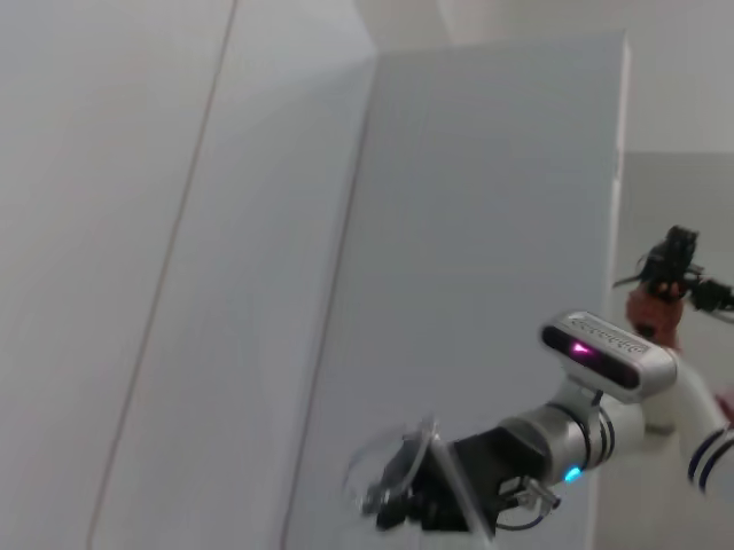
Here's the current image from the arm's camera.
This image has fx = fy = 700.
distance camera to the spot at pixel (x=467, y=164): 41 inches.
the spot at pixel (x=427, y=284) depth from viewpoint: 40 inches.
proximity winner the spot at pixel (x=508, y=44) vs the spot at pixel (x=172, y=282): The spot at pixel (x=172, y=282).
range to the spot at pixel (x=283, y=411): 37 inches.
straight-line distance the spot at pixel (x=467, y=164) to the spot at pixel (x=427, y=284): 8 inches.
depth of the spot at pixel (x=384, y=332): 40 inches.
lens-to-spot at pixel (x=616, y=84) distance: 40 inches.
